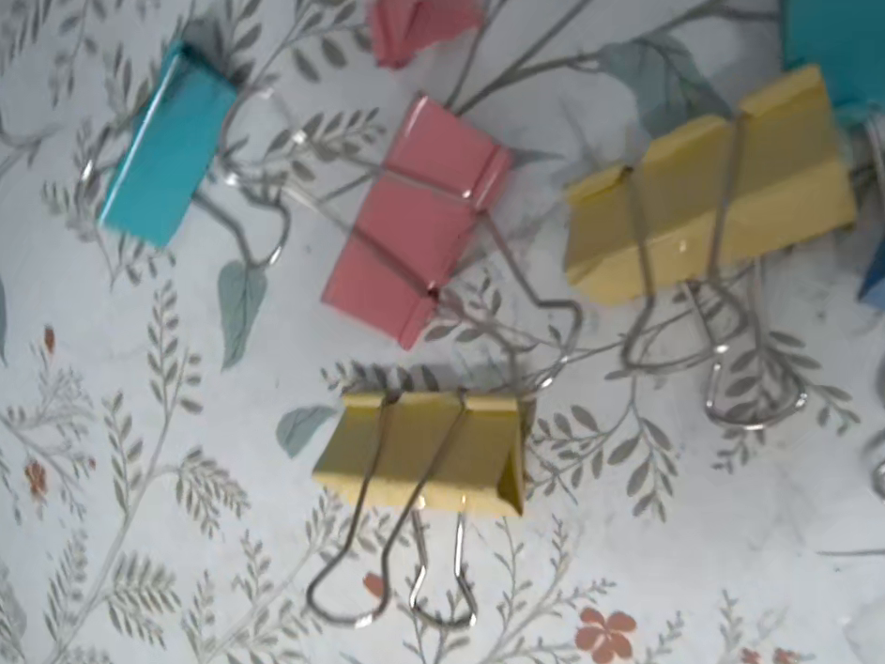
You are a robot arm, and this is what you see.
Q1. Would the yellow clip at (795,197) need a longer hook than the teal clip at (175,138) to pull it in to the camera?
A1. No

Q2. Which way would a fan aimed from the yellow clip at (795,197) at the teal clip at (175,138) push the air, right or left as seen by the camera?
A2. Left

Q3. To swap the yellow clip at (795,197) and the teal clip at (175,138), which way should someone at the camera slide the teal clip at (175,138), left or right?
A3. Right

